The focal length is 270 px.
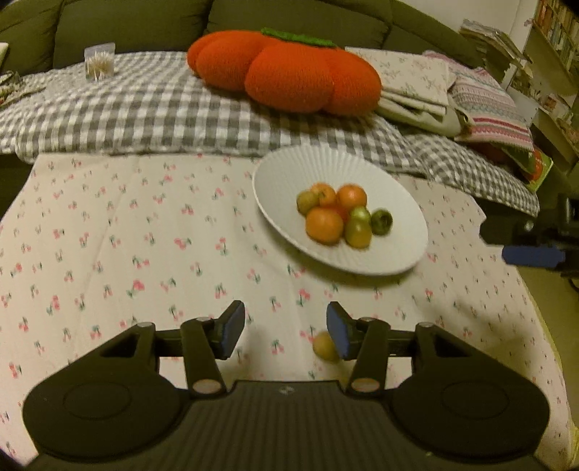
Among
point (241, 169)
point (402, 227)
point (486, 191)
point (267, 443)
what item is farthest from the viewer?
point (486, 191)

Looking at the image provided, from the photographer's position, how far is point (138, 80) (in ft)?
1.199

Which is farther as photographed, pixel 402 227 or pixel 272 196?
pixel 402 227

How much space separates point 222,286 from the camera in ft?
0.774

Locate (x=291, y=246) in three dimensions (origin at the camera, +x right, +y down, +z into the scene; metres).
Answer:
(0.006, 0.003, 0.284)

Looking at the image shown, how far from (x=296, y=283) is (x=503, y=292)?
0.334 m

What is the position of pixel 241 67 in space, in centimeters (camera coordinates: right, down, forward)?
(-6.4, -25.4, 32.5)

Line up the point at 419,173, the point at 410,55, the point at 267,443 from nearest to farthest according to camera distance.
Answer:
the point at 267,443
the point at 419,173
the point at 410,55

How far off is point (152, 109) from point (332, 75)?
0.903ft

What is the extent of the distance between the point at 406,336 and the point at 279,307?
0.495 ft

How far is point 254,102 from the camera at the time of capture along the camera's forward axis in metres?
0.386

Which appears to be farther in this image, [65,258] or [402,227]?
[402,227]

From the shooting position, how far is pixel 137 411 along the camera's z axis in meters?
0.045

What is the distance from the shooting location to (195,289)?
0.228m

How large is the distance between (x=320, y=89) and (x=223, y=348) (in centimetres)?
37.0

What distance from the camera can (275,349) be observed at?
20.8cm

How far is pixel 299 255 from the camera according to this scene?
27.8 centimetres

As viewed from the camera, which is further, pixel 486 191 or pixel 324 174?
pixel 486 191

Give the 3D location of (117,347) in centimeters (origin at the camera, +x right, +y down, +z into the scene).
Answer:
(-5.7, 3.5, 7.3)

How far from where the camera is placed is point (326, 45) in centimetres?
38.5

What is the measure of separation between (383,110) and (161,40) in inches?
27.20

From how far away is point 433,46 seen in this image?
0.721 meters

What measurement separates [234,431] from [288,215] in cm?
25.1
